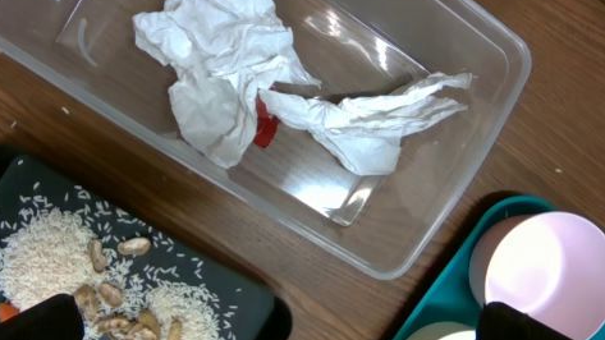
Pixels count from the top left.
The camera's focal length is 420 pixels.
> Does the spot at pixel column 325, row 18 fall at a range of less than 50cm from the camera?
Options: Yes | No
Yes
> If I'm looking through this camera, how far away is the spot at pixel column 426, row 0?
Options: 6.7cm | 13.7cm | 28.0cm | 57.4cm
28.0cm
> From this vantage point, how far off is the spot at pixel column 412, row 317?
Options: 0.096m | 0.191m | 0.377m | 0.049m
0.377m
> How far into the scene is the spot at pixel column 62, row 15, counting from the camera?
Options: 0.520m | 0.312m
0.312m
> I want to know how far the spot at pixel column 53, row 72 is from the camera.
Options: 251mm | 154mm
251mm
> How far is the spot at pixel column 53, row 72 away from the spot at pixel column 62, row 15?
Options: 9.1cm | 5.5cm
9.1cm
